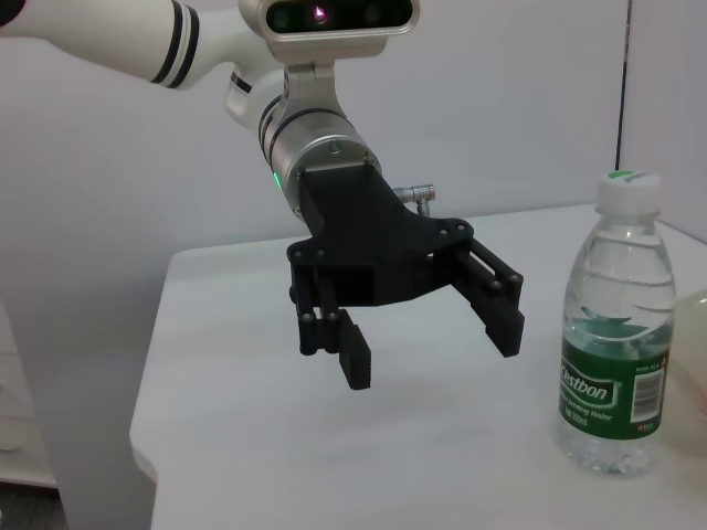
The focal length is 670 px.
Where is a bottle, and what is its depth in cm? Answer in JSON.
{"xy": [620, 297], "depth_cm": 36.5}
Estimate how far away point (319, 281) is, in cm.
30.2
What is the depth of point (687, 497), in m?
0.386
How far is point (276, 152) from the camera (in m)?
0.381
